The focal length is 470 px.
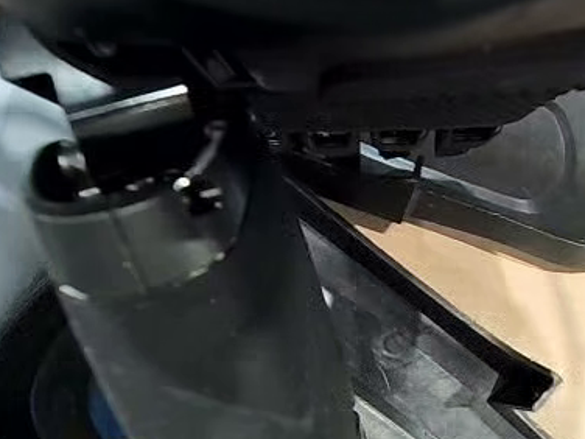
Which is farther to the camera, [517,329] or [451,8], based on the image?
[517,329]

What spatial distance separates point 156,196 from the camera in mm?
57

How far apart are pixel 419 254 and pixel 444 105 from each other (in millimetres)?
151

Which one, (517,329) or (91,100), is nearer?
(91,100)

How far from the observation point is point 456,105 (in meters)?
0.07

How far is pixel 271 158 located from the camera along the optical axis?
70mm

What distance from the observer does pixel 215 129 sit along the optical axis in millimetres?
61

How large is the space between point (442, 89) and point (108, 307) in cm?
5.2

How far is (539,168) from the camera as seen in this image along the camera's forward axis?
21.6 centimetres

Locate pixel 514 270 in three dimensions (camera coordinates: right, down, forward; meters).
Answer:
(0.102, 0.023, 0.206)

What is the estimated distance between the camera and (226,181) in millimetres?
62

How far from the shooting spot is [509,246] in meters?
0.21

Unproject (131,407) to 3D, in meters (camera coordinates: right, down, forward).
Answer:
(-0.024, 0.028, 0.071)

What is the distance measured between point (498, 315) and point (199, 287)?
0.17 metres

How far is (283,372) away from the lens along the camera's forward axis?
7.4cm

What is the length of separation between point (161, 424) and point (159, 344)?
0.051ft

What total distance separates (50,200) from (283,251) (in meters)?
0.03

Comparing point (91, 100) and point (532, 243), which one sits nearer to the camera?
point (91, 100)

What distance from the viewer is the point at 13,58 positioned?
0.203ft

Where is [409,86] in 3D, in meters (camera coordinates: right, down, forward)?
(0.015, -0.017, 0.061)

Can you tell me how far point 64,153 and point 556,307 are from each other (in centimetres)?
20.5
